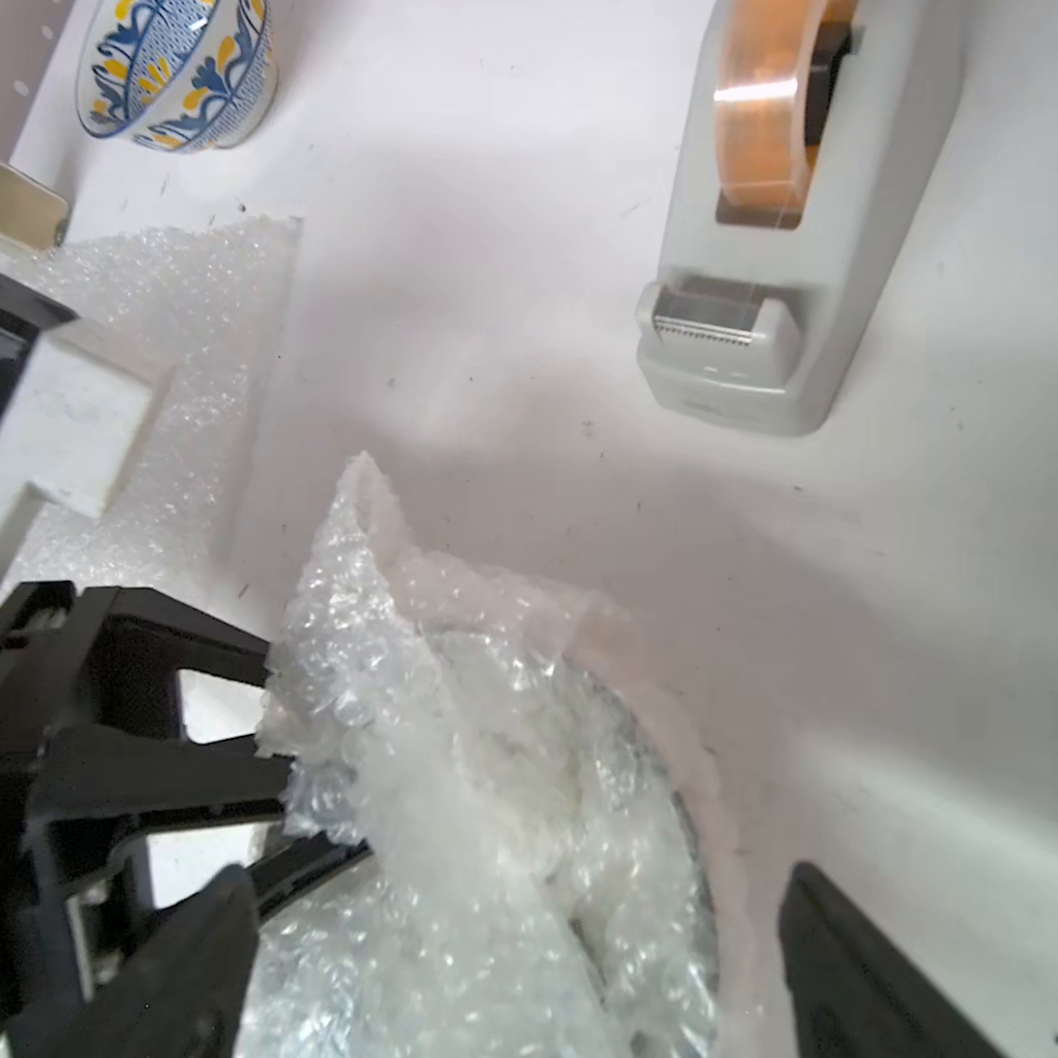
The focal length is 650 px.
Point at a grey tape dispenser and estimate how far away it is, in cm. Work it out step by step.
Location: (771, 256)
Endpoints: (679, 150), (916, 207)
Span in pixels = √((916 - 679)² + (207 - 150)²) = 244 px
Actual span ≈ 6.4 cm
Distance from the camera = focal length · actual span / span in pixels = 650 · 6.4 / 244 = 17.0 cm
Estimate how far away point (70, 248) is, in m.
0.415
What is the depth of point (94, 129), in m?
0.317
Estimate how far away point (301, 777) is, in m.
0.144
